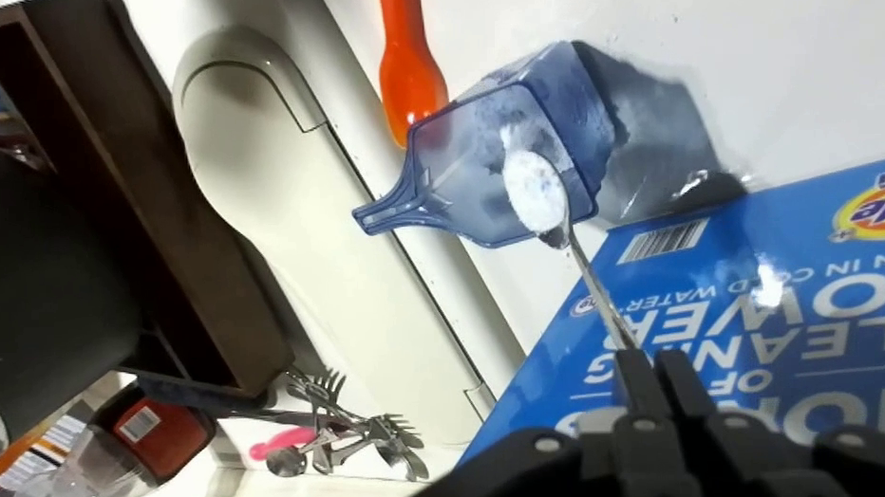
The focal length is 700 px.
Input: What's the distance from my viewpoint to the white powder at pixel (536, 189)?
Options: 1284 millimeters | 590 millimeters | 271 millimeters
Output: 271 millimeters
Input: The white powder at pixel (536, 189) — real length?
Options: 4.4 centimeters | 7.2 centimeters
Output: 4.4 centimeters
